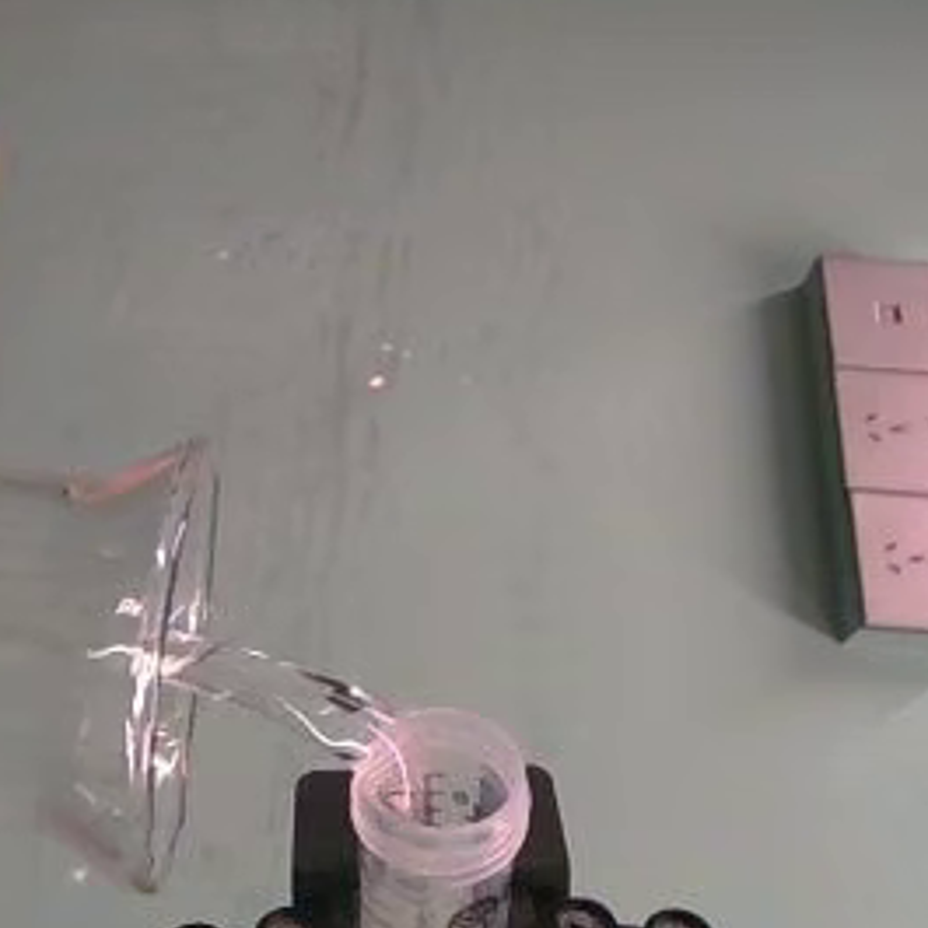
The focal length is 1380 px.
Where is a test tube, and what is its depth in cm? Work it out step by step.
Pixel: (442, 796)
Opposite edges: (362, 899), (506, 899)
Size in pixels = 506 − 362 = 144 px
Physical size ≈ 1.5 cm
Distance = focal length × physical size ÷ size in pixels = 1380 × 1.5 ÷ 144 = 14.4 cm
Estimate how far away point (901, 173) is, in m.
1.001
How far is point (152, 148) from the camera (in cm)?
95.6
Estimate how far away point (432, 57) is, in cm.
101.6
